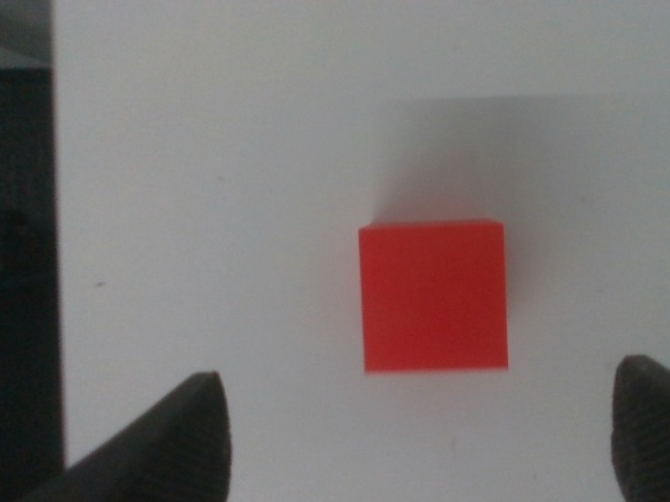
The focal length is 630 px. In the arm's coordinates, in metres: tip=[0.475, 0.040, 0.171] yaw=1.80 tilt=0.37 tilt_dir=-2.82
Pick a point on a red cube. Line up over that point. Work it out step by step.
Red cube: at (433, 296)
Going straight down, the gripper lands at: (432, 335)
Gap right in the image ≈ 0.001 m
Gap up in the image ≈ 0.013 m
Image right, in the arm's axes = (cos(yaw), sin(yaw)) = (cos(1.80), sin(1.80)) = (-0.227, 0.974)
Image up, in the arm's axes = (-sin(yaw), cos(yaw)) = (-0.974, -0.227)
Move = gap right * image right + gap up * image up = 0.001 * (-0.227, 0.974) + 0.013 * (-0.974, -0.227) = (-0.013, -0.002) m
Goal = tip + move = (0.475, 0.040) + (-0.013, -0.002) = (0.462, 0.038) m
Length of the move = sqrt((-0.013)^2 + (-0.002)^2) = 0.013 m
Lined up before the move (within 0.02 m)? 0.013 < 0.02, so yes
